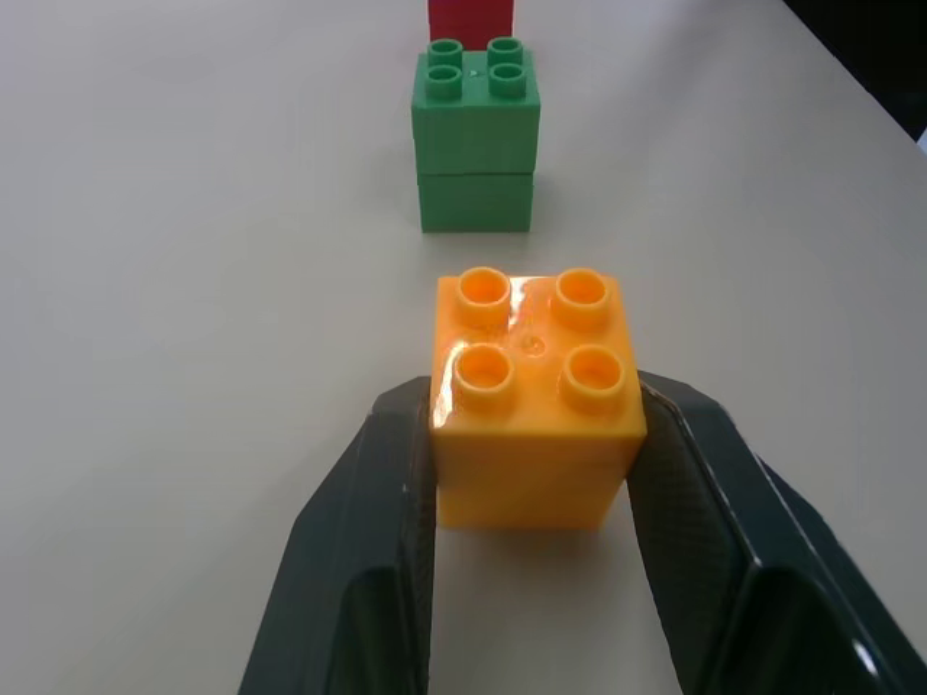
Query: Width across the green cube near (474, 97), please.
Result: 2.9 cm
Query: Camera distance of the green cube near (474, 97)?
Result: 13.5 cm
